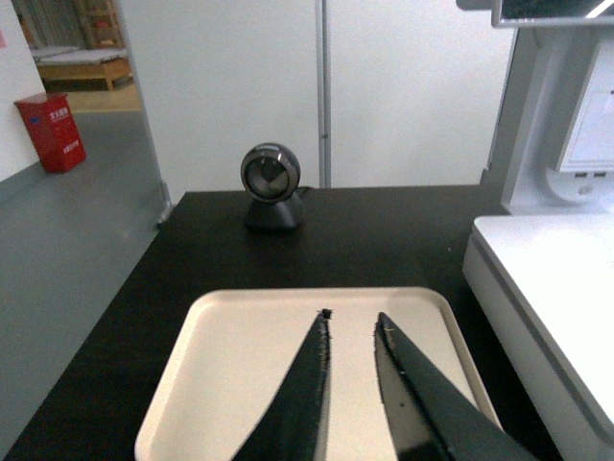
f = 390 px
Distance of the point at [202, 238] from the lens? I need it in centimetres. 60.6 cm
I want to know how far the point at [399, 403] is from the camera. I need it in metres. 0.079 m
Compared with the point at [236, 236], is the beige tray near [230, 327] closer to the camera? Yes
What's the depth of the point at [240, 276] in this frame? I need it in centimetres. 52.3 cm
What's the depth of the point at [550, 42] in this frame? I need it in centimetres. 44.0 cm
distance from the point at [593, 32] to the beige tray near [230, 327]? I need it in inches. 19.9 in
